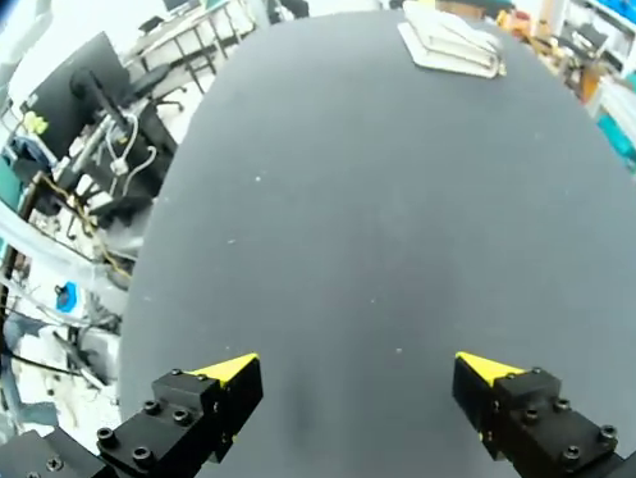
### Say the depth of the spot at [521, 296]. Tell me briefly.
Estimated at 173 mm.

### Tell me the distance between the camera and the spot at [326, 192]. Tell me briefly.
Its depth is about 253 mm.

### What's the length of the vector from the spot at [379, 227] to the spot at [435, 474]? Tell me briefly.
About 207 mm apart.

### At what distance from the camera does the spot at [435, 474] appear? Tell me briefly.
I'd estimate 126 mm.

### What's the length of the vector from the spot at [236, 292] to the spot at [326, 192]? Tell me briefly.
They're about 122 mm apart.

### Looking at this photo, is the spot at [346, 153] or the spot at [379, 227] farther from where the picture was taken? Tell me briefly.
The more distant is the spot at [346, 153].

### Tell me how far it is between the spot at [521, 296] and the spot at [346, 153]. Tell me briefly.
Just about 218 mm.

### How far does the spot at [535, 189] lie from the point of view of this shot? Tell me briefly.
About 215 mm.

